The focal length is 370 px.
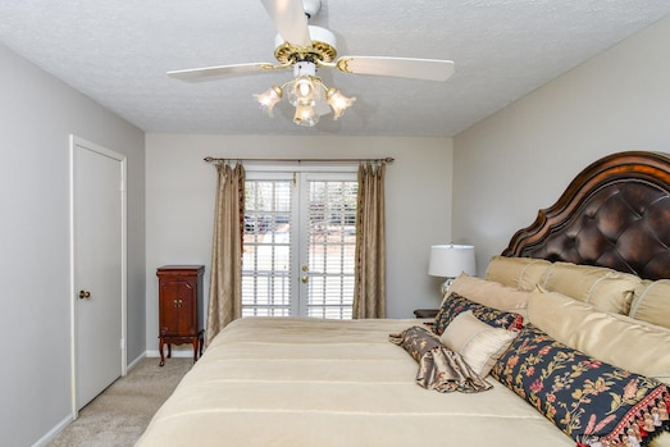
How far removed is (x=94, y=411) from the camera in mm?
2828

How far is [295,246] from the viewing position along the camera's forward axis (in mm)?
4188

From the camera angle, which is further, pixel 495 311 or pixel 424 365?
pixel 495 311

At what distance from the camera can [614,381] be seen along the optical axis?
1.21 m

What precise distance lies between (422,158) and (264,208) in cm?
189

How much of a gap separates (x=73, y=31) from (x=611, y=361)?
2.83m

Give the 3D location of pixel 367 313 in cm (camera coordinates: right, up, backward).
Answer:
(34, -99, -402)

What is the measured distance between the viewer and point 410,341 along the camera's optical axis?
2.03 m

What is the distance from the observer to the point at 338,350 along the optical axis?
2030 millimetres

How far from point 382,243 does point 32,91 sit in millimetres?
3227

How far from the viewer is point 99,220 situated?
307 cm

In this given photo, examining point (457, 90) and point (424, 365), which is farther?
point (457, 90)

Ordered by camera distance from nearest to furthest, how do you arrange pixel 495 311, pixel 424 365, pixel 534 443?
pixel 534 443, pixel 424 365, pixel 495 311

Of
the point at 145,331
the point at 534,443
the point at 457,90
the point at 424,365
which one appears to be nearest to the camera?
the point at 534,443

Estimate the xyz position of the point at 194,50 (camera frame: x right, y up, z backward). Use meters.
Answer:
(-0.81, 0.99, -2.09)

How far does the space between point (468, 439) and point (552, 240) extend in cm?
164

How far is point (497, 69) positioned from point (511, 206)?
1.13 metres

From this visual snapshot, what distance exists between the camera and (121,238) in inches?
136

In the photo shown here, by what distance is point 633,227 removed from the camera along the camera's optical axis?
180cm

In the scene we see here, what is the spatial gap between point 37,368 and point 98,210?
1290 mm

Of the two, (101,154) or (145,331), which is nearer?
(101,154)

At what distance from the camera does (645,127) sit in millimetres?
1911

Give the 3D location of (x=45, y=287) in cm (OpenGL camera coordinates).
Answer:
(-197, -44, -240)
